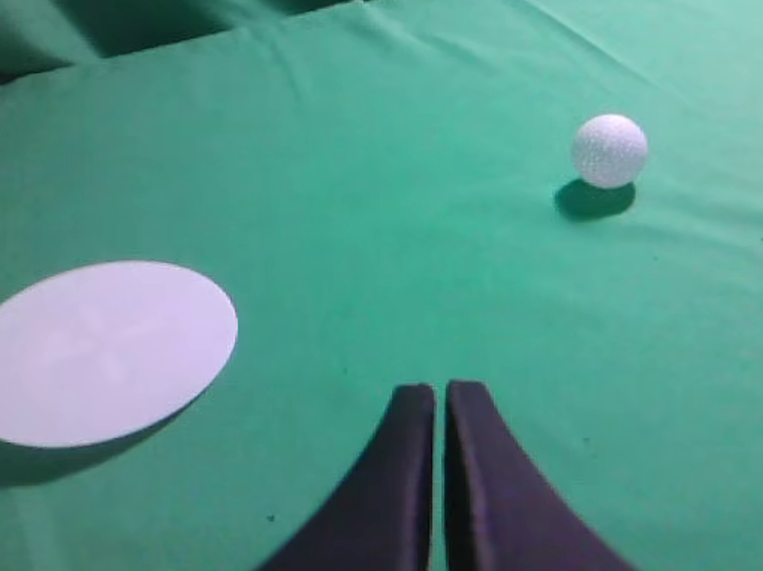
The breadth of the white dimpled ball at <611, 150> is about 3.9 centimetres.
